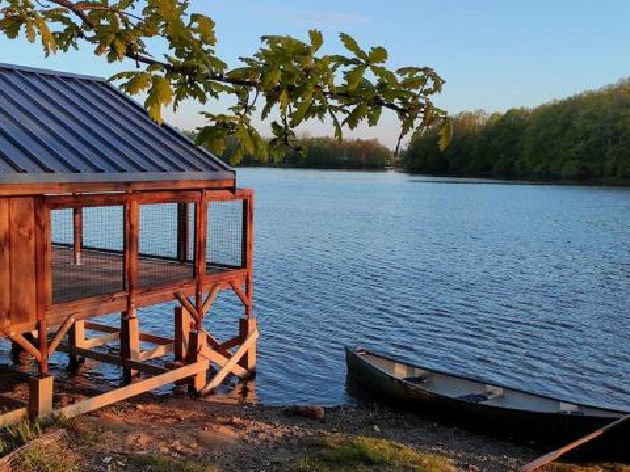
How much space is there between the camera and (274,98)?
160 inches

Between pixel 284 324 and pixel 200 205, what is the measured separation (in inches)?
391

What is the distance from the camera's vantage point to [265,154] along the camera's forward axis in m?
4.36

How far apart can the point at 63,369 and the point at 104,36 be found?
13.2 meters

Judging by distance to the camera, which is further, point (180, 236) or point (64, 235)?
point (64, 235)

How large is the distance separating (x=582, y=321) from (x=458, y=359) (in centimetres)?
696

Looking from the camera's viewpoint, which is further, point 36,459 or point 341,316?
point 341,316

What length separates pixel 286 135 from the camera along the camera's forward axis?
4.41m

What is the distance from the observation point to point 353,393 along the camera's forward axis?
15924 mm

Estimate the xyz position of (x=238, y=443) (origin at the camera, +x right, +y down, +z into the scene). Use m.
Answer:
(-1.10, 2.99, 10.36)

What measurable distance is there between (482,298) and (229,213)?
14157 millimetres

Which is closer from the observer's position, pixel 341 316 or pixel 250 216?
pixel 250 216

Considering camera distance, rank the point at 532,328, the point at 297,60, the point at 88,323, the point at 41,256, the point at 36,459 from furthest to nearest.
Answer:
the point at 532,328
the point at 88,323
the point at 41,256
the point at 36,459
the point at 297,60

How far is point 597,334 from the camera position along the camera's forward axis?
2265cm

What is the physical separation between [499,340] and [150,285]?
12.4 m

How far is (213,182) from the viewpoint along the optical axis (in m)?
12.6

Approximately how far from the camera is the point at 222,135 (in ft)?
13.0

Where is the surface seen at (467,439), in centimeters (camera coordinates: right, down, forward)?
(269, 360, 1286)

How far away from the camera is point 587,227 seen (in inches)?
2011

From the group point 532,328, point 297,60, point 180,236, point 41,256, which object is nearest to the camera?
point 297,60

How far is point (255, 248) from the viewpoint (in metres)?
36.6

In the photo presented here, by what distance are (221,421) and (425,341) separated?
10219 millimetres

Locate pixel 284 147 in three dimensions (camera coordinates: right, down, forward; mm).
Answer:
(-193, -553, 4512)
